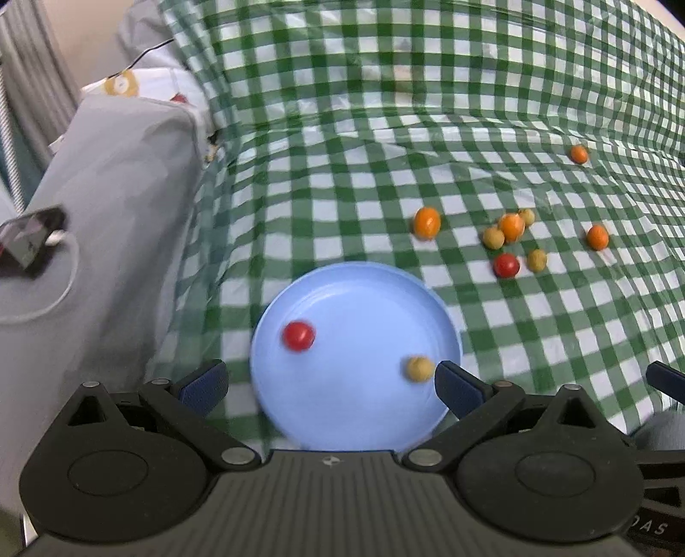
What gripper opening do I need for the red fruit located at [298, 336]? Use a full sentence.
The real width of the red fruit located at [298, 336] is roughly 3.3cm.

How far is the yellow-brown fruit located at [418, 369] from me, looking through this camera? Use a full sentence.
The scene depth at the yellow-brown fruit located at [418, 369] is 27.6cm.

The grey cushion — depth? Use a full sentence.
In this image, the depth of the grey cushion is roughly 27.5cm.

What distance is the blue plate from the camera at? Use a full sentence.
Relative to the camera, the blue plate sits at a depth of 27.3cm.

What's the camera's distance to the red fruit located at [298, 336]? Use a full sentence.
The distance from the camera to the red fruit located at [298, 336] is 29.6cm.

